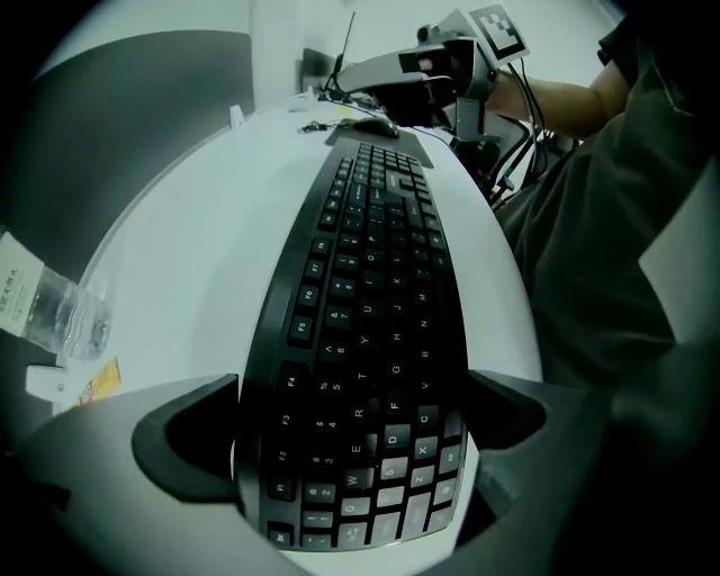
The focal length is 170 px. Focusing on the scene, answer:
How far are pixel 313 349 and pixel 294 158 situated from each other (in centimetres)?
26.6

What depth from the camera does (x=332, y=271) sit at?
118 mm

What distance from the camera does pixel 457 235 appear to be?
0.19m

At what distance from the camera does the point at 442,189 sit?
237mm

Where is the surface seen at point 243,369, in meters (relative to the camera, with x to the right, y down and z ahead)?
(-0.076, 0.053, 0.092)

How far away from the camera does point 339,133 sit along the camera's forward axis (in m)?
0.28

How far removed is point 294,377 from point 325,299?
0.05m

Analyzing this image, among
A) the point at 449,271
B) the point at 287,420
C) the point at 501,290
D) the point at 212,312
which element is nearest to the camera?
the point at 287,420

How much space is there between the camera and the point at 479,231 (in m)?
0.21

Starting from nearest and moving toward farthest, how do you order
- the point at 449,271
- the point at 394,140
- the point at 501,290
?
the point at 449,271
the point at 501,290
the point at 394,140

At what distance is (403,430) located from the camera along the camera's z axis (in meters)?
0.09

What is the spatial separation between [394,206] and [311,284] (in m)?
0.11

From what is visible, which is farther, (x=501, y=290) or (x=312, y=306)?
(x=501, y=290)

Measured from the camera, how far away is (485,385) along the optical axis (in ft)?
0.23

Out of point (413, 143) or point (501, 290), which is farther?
point (413, 143)

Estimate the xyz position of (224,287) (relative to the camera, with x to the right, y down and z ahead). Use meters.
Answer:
(-0.106, -0.001, 0.112)

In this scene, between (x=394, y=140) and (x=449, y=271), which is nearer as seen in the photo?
(x=449, y=271)

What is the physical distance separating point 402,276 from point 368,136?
36.0 centimetres

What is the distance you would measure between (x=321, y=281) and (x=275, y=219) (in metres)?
0.09

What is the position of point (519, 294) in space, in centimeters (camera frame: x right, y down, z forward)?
(20.2, 0.8, 17.0)

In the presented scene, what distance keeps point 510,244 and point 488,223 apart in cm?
5.1

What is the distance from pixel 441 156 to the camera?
0.33 meters

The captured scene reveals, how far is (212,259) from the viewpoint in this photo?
0.391 ft
